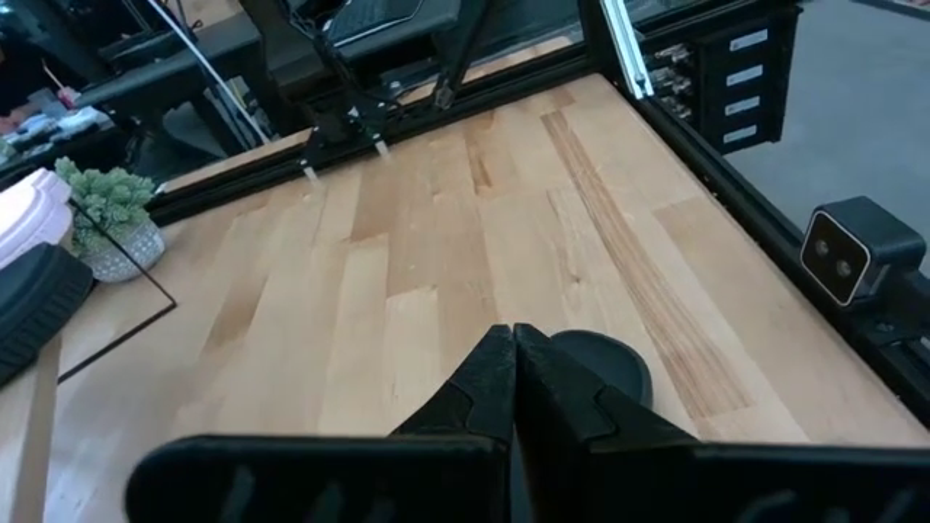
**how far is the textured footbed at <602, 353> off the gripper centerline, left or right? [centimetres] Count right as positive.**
6.4

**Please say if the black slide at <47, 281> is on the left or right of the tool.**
left

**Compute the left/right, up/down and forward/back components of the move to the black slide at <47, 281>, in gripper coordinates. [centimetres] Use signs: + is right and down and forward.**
[-21.2, 2.7, 11.0]

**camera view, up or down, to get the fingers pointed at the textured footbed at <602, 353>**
down

